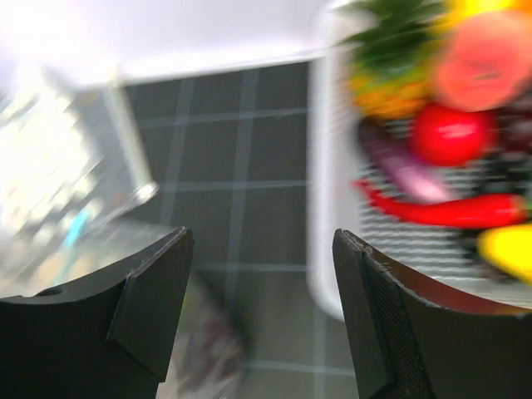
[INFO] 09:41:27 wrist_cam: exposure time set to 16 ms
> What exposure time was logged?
16 ms
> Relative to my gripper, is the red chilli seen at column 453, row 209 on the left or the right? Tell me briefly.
Pretty sure it's right.
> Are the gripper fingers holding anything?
No, nothing is between them.
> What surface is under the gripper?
A dark surface with a pale grid of lines.
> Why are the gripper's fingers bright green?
They aren't green; they're black.
